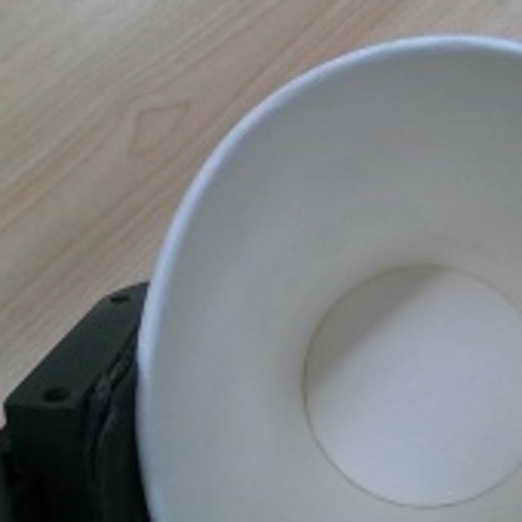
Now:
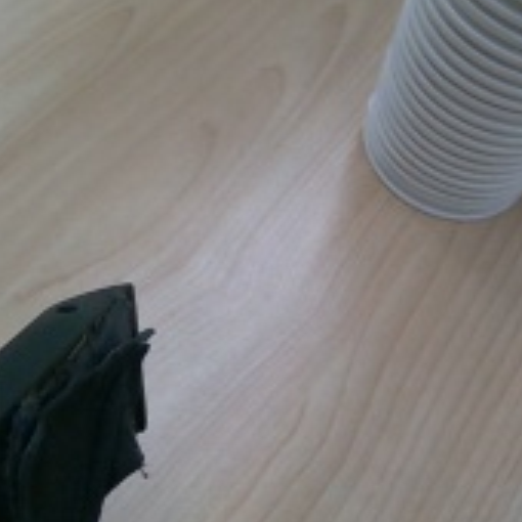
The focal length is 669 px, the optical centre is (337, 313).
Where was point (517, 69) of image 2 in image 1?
out of view
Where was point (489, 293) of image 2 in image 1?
out of view
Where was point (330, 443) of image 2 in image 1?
out of view
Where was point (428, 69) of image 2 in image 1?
out of view
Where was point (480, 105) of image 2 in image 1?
out of view
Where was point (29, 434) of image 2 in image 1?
on the gripper
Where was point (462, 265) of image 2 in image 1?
out of view
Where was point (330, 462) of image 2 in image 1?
out of view
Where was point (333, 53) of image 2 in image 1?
out of view
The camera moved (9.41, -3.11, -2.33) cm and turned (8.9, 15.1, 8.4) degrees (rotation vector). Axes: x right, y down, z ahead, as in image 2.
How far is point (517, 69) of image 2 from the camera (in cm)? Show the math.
Same point in image 1: out of view, so can't triangulate
Depth: about 19.2 cm
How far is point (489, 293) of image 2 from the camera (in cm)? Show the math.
Same point in image 1: out of view, so can't triangulate
Depth: about 25.3 cm
